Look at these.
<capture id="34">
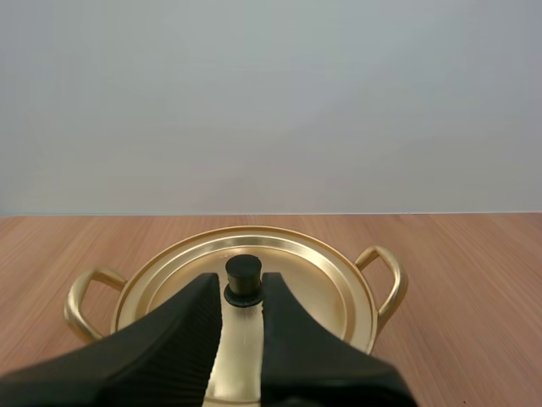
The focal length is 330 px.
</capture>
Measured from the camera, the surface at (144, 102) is 368 mm away.
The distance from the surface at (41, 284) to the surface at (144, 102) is 216 mm.
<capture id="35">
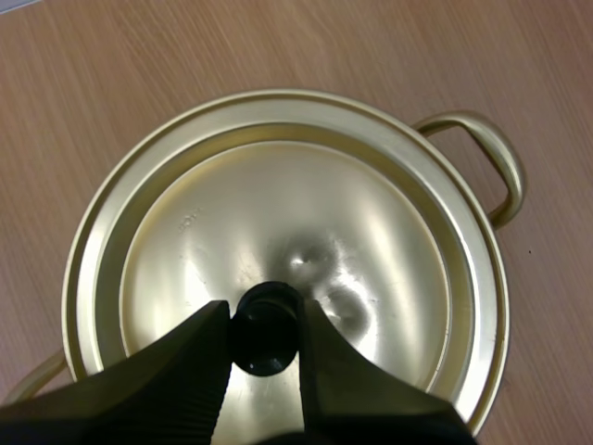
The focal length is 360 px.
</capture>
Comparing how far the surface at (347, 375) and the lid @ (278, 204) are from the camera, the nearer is the surface at (347, 375).
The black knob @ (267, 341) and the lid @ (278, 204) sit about 60 mm from each other.
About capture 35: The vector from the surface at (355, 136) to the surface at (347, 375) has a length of 105 mm.
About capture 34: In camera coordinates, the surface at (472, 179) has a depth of 440 mm.
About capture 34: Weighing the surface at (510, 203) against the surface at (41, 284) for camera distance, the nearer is the surface at (41, 284).
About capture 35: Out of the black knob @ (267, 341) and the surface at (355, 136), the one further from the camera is the surface at (355, 136).
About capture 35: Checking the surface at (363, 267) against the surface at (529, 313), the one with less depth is the surface at (363, 267).
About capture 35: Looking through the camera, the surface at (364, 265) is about 156 mm away.
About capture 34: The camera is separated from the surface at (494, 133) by 409 mm.
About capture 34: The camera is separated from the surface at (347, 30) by 343 mm.
